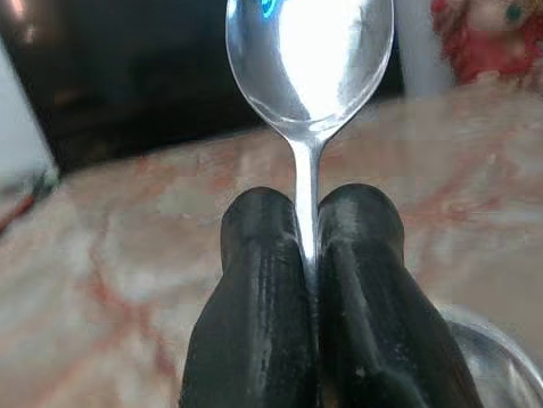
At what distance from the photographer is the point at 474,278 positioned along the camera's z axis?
0.358 m

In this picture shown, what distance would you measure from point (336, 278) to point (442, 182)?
48.1 cm

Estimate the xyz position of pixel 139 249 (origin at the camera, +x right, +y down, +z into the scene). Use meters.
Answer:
(-0.158, 0.054, 0.548)

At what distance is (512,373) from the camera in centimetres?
21.5

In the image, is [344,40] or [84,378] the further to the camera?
[84,378]

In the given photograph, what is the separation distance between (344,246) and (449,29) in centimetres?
128.6

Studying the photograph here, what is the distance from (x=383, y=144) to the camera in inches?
27.32

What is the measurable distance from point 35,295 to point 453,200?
1.526 ft

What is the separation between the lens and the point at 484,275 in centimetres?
35.8

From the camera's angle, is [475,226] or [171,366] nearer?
[171,366]

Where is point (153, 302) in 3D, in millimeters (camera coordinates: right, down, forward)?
(-112, 93, 434)

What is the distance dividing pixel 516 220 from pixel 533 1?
3.248 feet

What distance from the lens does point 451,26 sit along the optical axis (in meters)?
1.179

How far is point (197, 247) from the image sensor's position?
0.514m

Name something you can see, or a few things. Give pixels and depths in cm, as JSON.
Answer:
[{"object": "shiny steel spoon", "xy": [311, 19], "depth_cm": 11.4}]

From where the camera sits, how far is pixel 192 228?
56.1 cm

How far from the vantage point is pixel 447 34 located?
1.199 m

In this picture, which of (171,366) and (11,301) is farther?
(11,301)
